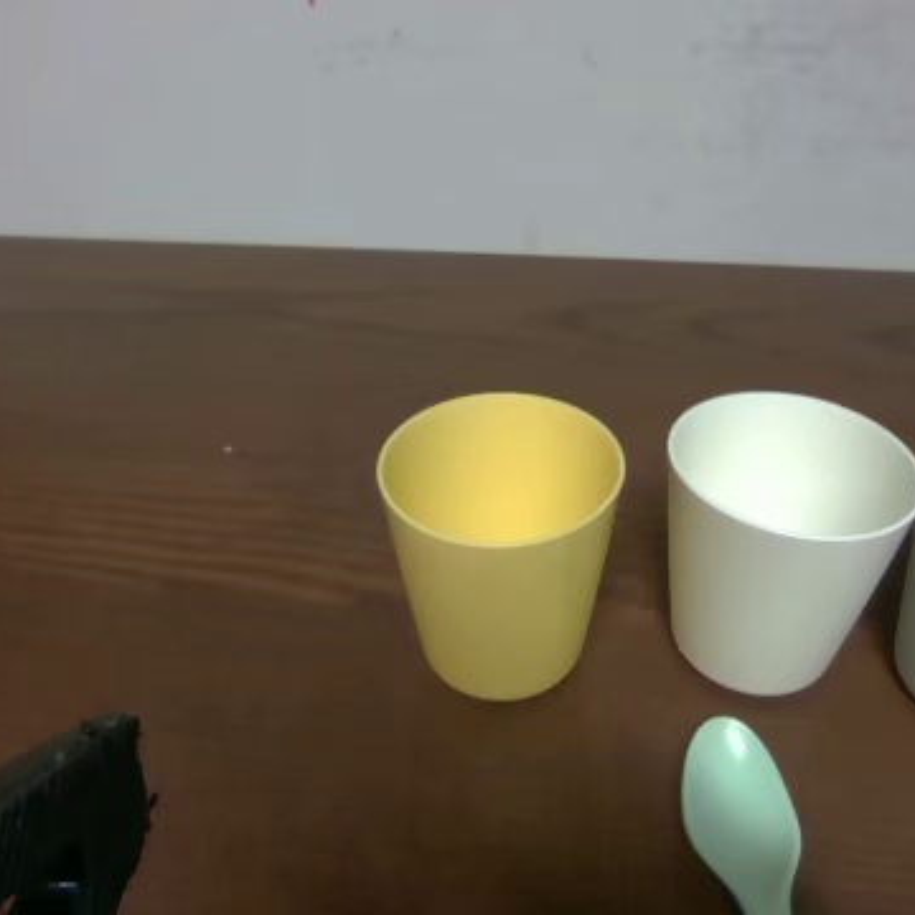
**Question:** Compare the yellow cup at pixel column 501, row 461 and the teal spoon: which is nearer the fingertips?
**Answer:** teal spoon

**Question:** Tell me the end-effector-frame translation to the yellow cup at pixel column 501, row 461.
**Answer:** left by 7 mm / down by 57 mm / forward by 192 mm

